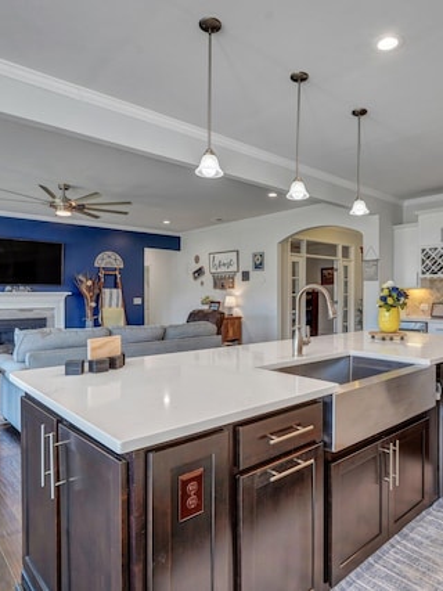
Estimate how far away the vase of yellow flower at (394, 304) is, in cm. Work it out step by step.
Endpoints: (393, 282), (380, 332)
Actual span ≈ 39.6 cm
Apparent span = sqrt((393 - 380)^2 + (332 - 282)^2) = 52 px
Focal length ≈ 400 px
Distance from the camera = focal length * actual span / apparent span = 400 * 39.6 / 52 = 304.6 cm
